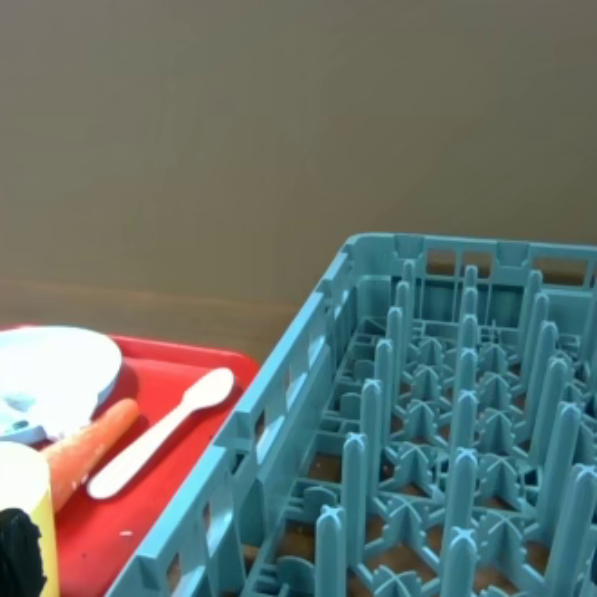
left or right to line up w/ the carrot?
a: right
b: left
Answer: b
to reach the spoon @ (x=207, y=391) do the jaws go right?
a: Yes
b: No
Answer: b
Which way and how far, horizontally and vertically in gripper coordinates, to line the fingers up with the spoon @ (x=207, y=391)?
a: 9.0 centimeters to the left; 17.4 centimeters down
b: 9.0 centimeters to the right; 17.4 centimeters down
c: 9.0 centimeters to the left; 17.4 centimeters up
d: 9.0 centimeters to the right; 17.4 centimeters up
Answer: a
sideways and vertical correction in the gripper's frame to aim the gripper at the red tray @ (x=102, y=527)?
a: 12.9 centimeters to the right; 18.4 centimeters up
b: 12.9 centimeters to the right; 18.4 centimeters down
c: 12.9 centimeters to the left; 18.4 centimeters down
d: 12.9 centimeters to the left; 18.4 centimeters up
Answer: c
